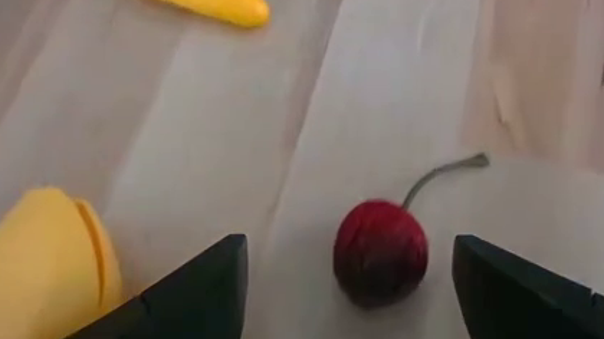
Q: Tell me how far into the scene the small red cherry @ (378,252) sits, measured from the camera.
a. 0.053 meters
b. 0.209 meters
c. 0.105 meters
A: c.
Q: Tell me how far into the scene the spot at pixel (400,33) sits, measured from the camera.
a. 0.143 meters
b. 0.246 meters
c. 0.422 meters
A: a.
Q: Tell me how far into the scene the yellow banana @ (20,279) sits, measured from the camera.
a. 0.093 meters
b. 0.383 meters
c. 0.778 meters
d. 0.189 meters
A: a.
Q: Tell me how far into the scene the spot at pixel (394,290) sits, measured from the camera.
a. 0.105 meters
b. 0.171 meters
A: a.
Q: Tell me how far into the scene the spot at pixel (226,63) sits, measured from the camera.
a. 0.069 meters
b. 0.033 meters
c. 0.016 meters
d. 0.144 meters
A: d.
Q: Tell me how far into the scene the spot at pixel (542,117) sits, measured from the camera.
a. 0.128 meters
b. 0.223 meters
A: a.
